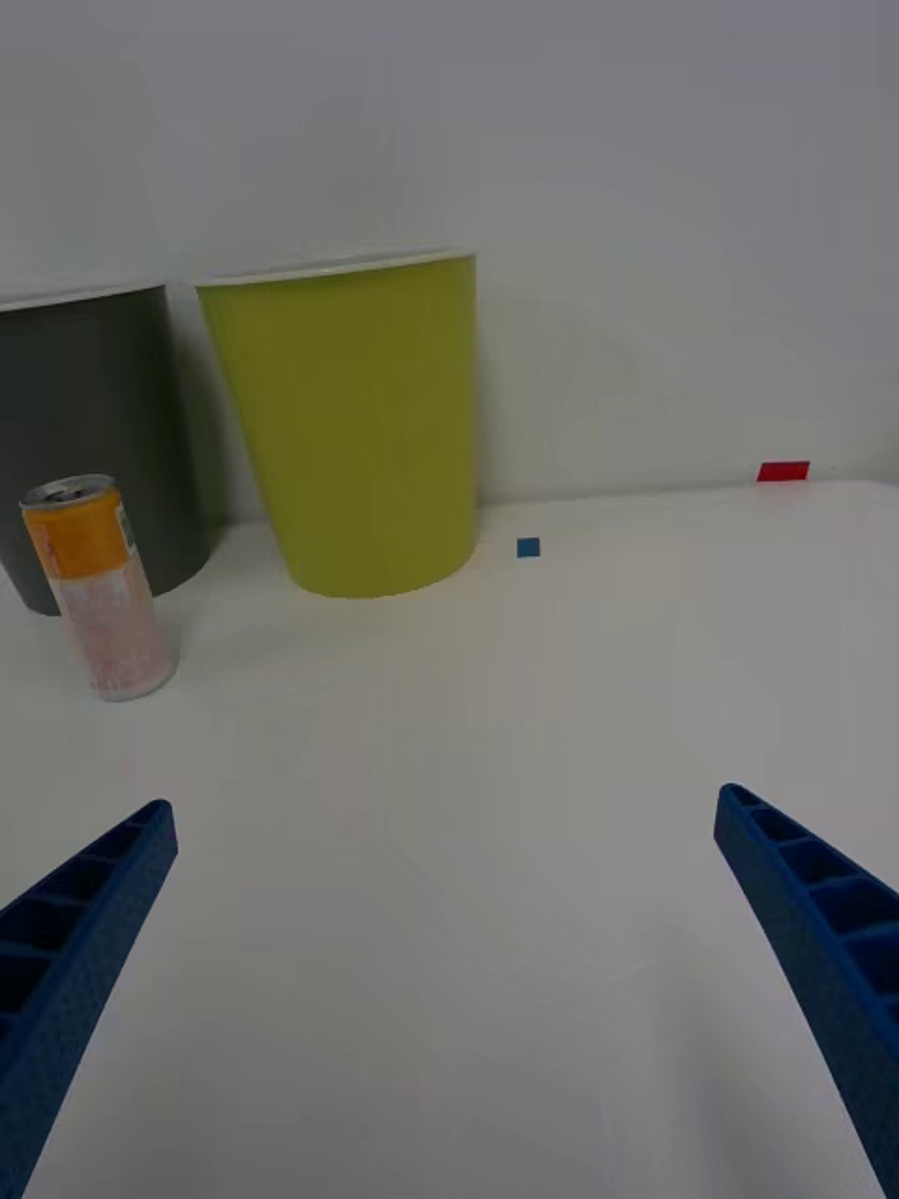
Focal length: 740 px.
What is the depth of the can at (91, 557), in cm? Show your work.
Actual span ≈ 13.8 cm
Opposite edges: (61, 480), (144, 693)
Span in the image = √((144 - 61)² + (693 - 480)²) = 229 px
Distance from the camera = focal length · actual span / span in the image = 740 · 13.8 / 229 = 44.6 cm
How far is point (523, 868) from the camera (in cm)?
31.6
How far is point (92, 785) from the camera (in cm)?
39.2
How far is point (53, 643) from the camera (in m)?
0.54
